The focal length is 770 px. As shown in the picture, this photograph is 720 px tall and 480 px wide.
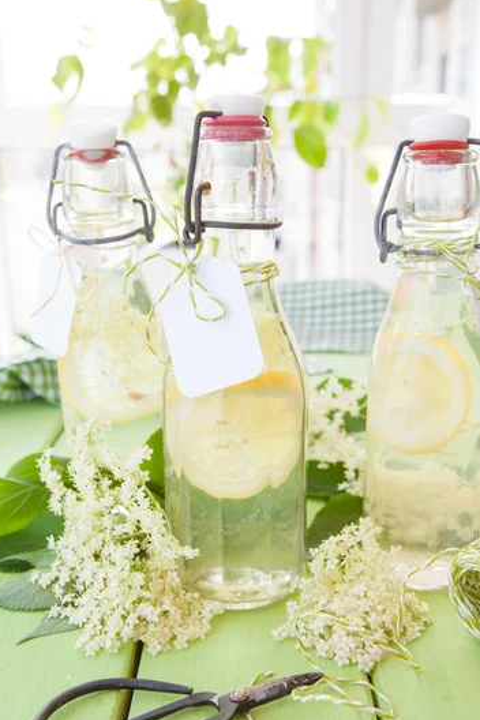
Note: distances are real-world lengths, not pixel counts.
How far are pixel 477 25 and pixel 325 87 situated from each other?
526 mm

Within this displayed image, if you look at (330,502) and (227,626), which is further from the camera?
(330,502)

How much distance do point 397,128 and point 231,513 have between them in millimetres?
2281

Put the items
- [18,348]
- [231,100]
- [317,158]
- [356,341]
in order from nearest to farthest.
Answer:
[231,100] < [356,341] < [317,158] < [18,348]

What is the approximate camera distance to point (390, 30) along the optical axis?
2444 mm

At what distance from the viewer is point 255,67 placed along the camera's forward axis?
7.76ft

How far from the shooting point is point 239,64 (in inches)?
92.2

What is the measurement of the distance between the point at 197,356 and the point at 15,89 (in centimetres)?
228

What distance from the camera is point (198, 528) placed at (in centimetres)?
50

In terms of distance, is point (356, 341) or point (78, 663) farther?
point (356, 341)

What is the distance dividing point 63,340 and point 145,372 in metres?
0.08

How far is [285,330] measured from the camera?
0.51 meters

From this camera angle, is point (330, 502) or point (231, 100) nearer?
point (231, 100)

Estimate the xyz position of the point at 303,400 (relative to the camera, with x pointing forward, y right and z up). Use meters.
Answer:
(0.50, 0.04, -0.03)

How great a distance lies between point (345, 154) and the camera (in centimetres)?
262

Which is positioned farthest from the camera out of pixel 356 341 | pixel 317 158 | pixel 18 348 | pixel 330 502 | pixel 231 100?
pixel 18 348

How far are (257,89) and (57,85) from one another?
1.04 m

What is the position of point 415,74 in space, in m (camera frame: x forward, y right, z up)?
(2.52, 0.57, 0.93)

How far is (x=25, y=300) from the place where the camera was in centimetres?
269

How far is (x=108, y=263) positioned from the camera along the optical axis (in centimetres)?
64

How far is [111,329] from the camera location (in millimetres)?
640

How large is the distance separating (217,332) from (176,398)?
0.21 feet

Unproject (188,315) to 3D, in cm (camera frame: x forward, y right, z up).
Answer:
(46, -3, 3)
